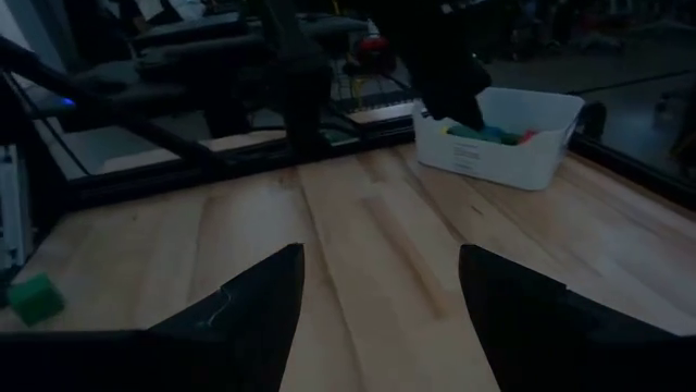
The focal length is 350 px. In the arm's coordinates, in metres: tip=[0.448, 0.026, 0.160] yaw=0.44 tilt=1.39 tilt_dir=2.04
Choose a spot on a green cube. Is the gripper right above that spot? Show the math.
Green cube: at (33, 297)
Spot straight below the gripper: below the picture
Gap right in the picture: about -0.321 m
Gap up in the picture: about 0.141 m
Picture right, in the arm's axes = (cos(yaw), sin(yaw)) = (cos(0.44), sin(0.44)) = (0.905, 0.426)
Picture up, in the arm's axes = (-sin(yaw), cos(yaw)) = (-0.426, 0.905)
Move = gap right * picture right + gap up * picture up = -0.321 * (0.905, 0.426) + 0.141 * (-0.426, 0.905) = (-0.351, -0.009) m
New position = tip + move = (0.448, 0.026) + (-0.351, -0.009) = (0.097, 0.017) m
Length of the move = sqrt((-0.351)^2 + (-0.009)^2) = 0.351 m
Lined up (within 0.02 m)? 0.351 >= 0.02, so no
